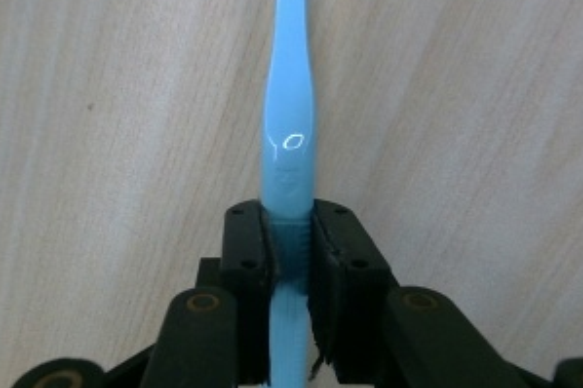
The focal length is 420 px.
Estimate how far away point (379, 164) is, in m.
0.114
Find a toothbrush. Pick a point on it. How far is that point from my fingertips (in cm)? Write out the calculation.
Where the fingertips would meet: pixel (287, 233), depth ≈ 11.4 cm
Toothbrush: pixel (287, 139), depth ≈ 9.0 cm
Forward = object depth − fingertip depth = 9.0 − 11.4 = -2.4 cm
Right of the fingertips ≈ -0.2 cm
Down from the fingertips ≈ -2.1 cm
Total distance = √(forward² + right² + down²) = √((-2.4)² + (-0.2)² + (-2.1)²) = 3.2 cm
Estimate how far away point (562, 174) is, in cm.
11.2
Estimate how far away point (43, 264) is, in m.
0.127
